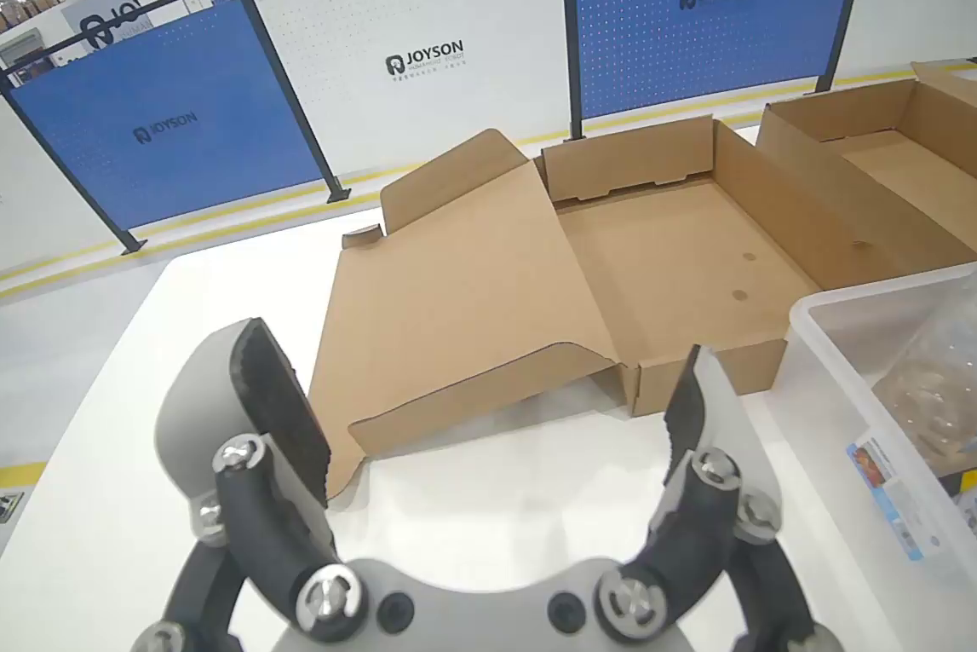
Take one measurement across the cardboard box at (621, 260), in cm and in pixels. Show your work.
True size ~ 55.5 cm
Edges: (322, 334), (893, 194)
Size in pixels = sqrt((893 - 322)**2 + (334 - 194)**2) = 588 px
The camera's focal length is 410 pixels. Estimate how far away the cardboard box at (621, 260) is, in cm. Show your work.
Distance from the camera = focal length * true size / size in pixels = 410 * 55.5 / 588 = 38.7 cm
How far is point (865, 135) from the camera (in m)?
0.495
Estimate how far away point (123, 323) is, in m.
2.003
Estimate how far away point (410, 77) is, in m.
2.100
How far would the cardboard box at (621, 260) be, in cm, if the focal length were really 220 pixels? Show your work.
Distance from the camera = focal length * true size / size in pixels = 220 * 55.5 / 588 = 20.8 cm
